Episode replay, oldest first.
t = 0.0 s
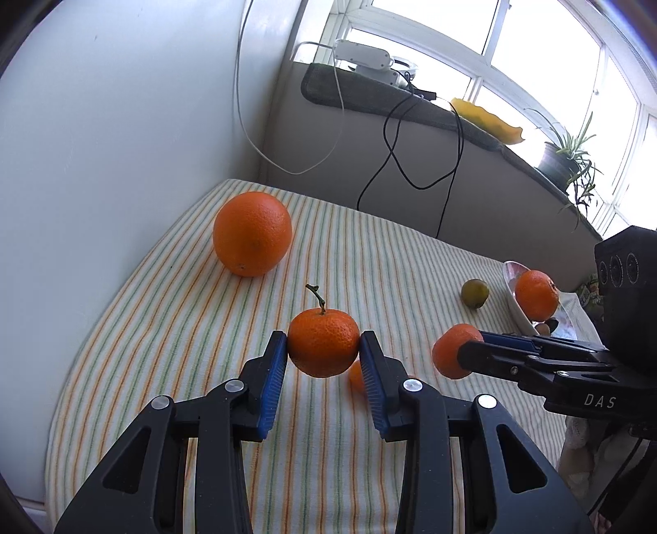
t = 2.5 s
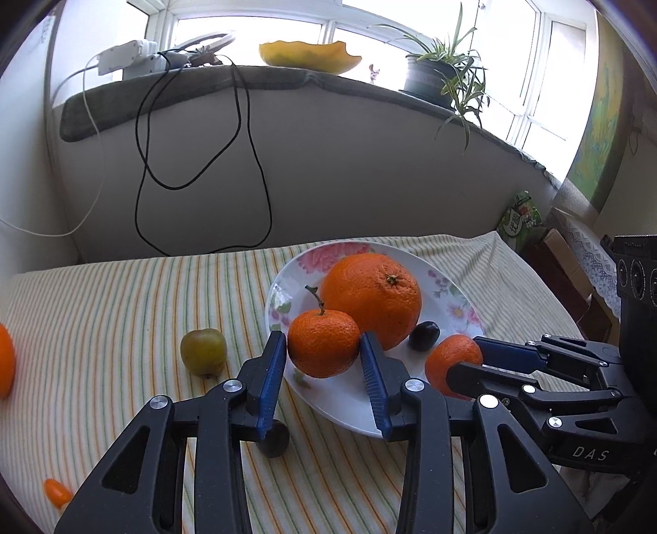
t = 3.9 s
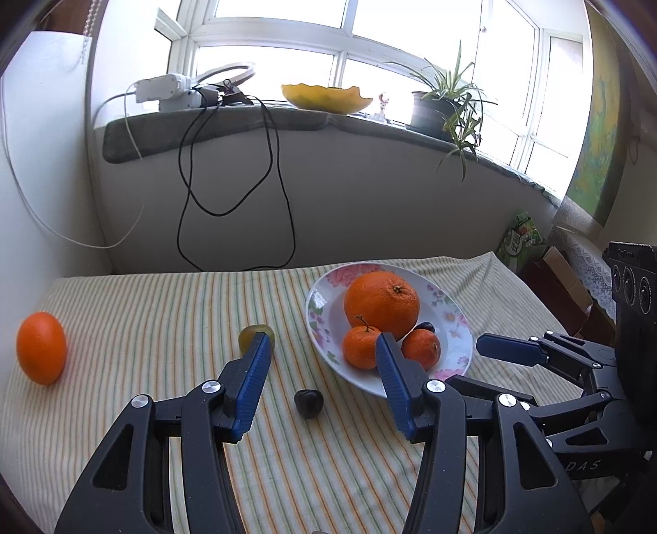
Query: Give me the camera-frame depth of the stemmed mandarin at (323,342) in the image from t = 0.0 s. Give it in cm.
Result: About 10.9 cm.
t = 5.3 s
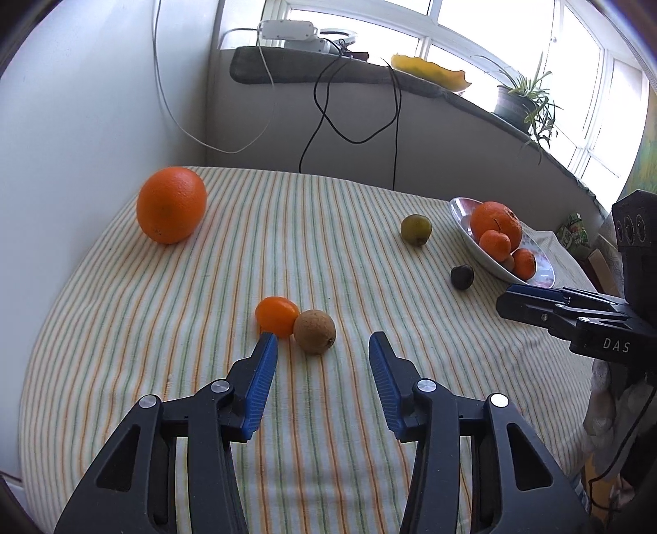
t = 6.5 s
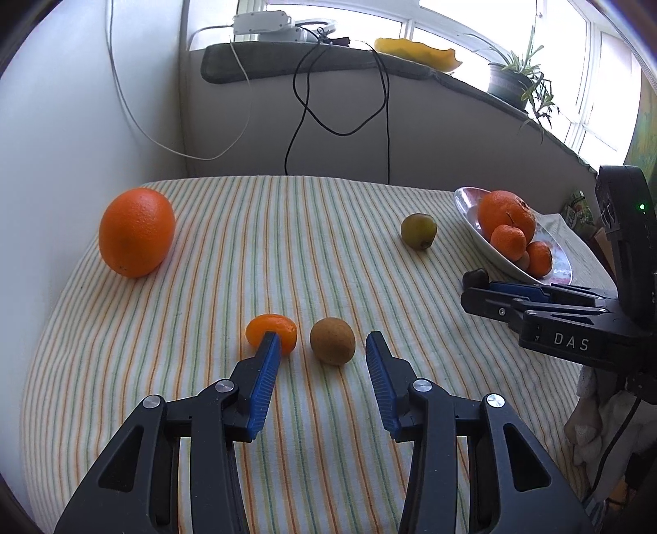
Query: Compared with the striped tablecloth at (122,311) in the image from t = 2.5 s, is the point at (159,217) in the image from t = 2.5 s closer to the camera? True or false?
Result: false
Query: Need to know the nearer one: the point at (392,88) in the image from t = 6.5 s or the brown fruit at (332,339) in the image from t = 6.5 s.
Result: It looks like the brown fruit at (332,339) in the image from t = 6.5 s is nearer.
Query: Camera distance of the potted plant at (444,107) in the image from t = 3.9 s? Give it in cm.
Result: Approximately 40.6 cm.
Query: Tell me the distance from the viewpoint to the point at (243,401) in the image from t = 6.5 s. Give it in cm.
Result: 7.2 cm, roughly.
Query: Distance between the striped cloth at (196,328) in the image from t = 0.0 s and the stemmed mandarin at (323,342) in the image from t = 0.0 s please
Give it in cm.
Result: About 9.6 cm.
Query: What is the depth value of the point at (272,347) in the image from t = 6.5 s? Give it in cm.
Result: It's about 10.6 cm away.
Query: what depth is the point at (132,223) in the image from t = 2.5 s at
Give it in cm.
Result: Roughly 34.7 cm from the viewpoint.
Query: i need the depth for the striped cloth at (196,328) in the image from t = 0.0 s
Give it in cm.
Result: It's roughly 15.3 cm from the lens.
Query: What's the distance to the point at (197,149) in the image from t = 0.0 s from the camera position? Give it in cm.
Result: About 21.8 cm from the camera.
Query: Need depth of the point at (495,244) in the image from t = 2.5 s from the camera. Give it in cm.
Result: About 36.9 cm.
